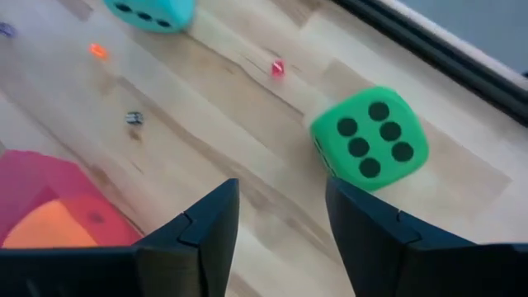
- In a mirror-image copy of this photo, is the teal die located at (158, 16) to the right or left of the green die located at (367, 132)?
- Right
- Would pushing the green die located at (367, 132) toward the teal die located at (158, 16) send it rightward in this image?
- No
